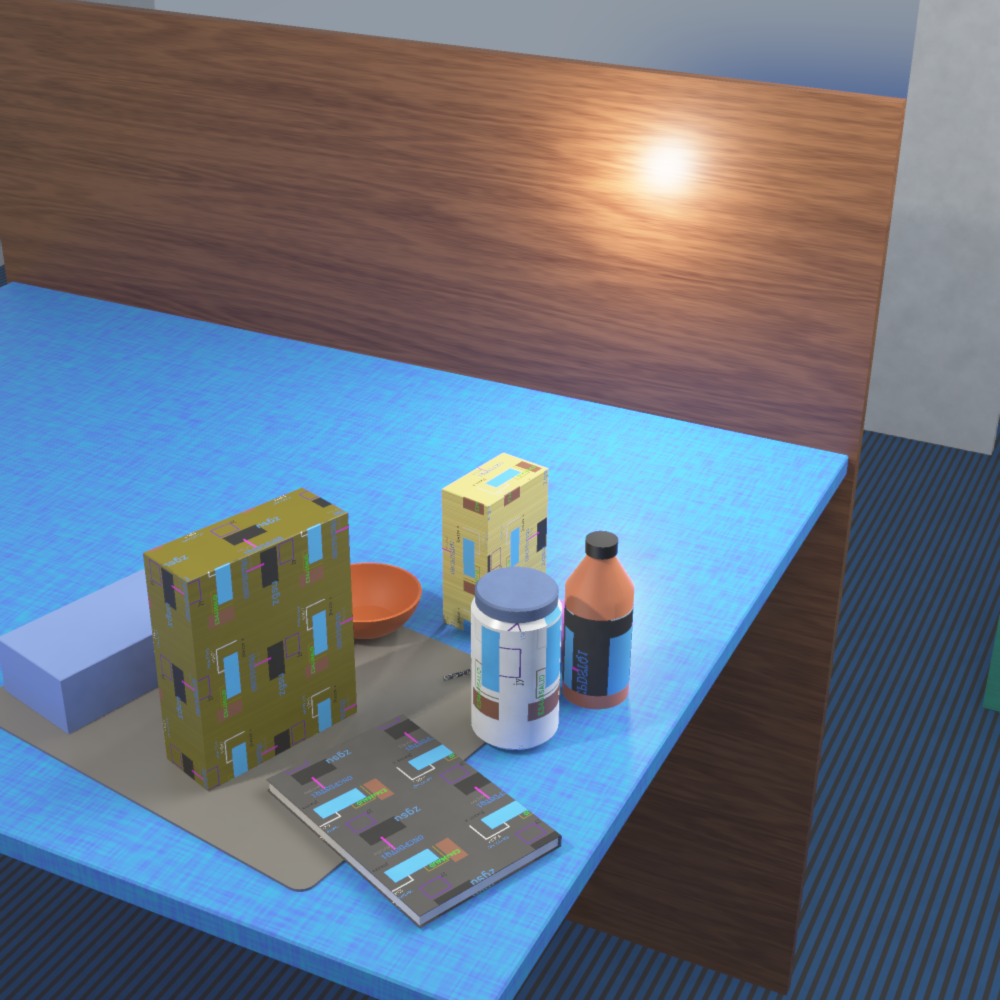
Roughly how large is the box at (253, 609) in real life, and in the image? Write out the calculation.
Physical span ~ 22.4 cm
Edge pixels: (242, 512), (271, 757)
Span in pixels = sqrt((271 - 242)**2 + (757 - 512)**2) = 247 px
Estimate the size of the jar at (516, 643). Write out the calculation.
Physical span ~ 16.3 cm
Edge pixels: (516, 567), (516, 749)
Span in pixels = 749 - 567 = 182 px
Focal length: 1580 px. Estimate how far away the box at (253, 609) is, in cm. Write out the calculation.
Depth = focal length * physical span / span in pixels = 1580 * 22.4 / 247 = 143.3 cm
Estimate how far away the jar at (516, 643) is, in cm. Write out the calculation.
Depth = focal length * physical span / span in pixels = 1580 * 16.3 / 182 = 141.5 cm
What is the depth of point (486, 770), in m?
1.39
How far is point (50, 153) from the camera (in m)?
2.29
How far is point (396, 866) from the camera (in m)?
1.26
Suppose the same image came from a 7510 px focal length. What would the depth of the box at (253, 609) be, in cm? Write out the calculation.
Depth = focal length * physical span / span in pixels = 7510 * 22.4 / 247 = 681.1 cm
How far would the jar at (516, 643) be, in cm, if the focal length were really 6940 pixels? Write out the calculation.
Depth = focal length * physical span / span in pixels = 6940 * 16.3 / 182 = 621.5 cm
